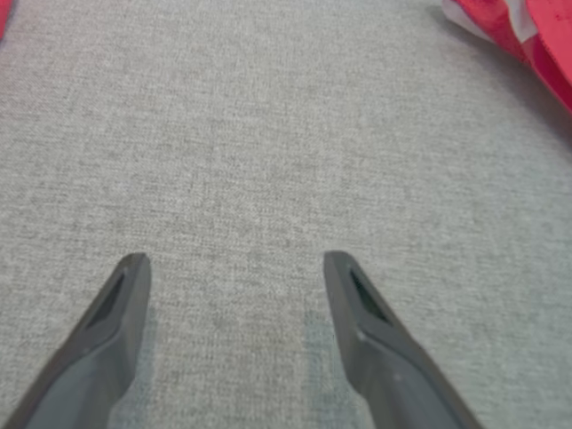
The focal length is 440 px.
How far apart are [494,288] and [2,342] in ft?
0.461

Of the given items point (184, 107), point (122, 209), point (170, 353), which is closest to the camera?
point (170, 353)

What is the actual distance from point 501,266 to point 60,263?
0.441 feet

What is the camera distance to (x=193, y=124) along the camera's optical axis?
0.159m

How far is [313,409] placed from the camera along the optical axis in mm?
107

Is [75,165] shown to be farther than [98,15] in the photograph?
No

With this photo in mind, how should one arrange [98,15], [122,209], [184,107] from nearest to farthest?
[122,209] < [184,107] < [98,15]

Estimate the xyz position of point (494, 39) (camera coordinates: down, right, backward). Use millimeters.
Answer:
(-84, 100, -219)

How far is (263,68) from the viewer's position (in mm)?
188

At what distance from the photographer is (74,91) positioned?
0.525 ft

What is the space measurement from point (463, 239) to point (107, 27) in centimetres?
17.3

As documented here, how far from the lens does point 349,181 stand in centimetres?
15.4

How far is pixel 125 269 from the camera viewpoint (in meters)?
0.094

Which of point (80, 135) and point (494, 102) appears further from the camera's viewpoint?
point (494, 102)

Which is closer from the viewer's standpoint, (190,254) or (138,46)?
(190,254)

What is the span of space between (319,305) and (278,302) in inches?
0.46

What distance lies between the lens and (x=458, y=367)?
0.395 ft

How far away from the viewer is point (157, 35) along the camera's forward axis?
19.3 cm

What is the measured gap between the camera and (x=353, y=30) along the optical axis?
0.225 m

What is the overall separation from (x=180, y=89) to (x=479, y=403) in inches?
5.77

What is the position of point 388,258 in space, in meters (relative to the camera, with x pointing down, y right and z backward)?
(0.014, 0.032, -0.137)

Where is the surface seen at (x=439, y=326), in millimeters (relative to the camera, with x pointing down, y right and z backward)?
(32, 44, -127)

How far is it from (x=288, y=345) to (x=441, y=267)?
2.22 inches
